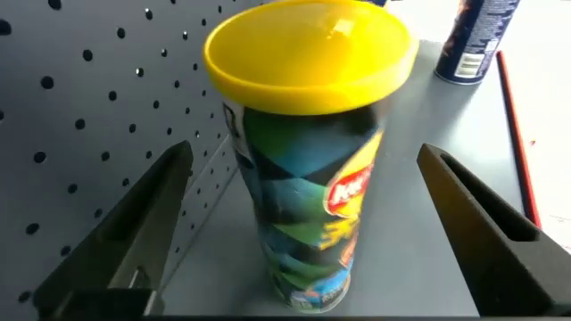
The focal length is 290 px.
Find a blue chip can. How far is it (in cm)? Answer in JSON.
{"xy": [472, 40], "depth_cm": 36.8}
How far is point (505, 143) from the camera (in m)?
0.314
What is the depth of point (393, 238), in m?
0.254
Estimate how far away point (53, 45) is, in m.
0.125
